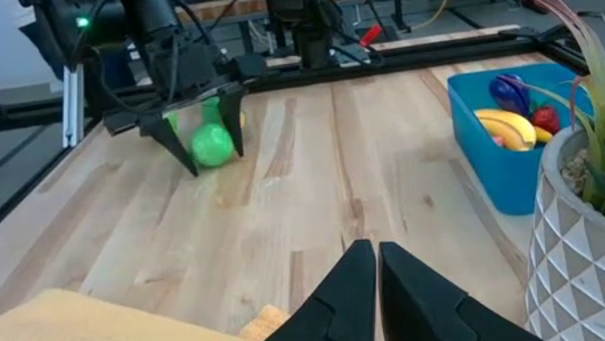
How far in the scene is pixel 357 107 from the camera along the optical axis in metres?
0.620

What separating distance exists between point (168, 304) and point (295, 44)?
51.2 centimetres

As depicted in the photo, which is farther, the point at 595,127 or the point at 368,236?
the point at 368,236

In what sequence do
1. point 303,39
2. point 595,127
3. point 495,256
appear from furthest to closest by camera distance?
point 303,39 > point 495,256 > point 595,127

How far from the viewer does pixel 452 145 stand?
475mm

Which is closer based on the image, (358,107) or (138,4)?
(138,4)

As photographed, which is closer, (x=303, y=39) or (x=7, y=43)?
(x=303, y=39)

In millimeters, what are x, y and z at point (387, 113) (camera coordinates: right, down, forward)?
(117, -77, 585)

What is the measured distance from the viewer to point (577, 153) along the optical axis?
0.207m

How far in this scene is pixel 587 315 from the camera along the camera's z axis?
175 millimetres

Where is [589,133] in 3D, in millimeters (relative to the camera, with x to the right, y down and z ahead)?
(125, -16, 177)

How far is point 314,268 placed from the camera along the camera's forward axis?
0.343m

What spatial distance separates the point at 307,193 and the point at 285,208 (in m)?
0.030

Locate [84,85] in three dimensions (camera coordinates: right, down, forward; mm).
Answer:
(-342, -133, 723)

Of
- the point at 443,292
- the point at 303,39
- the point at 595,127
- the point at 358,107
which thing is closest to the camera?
the point at 443,292

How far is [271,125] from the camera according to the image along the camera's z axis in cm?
61.0

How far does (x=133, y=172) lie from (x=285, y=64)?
35.4 cm

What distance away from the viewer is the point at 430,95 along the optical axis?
0.619 m

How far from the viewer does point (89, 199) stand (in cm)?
51.0

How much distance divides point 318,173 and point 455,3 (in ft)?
15.145

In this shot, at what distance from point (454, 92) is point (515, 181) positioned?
0.141 m

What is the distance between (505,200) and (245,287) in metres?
0.226

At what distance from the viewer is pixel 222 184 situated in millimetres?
487
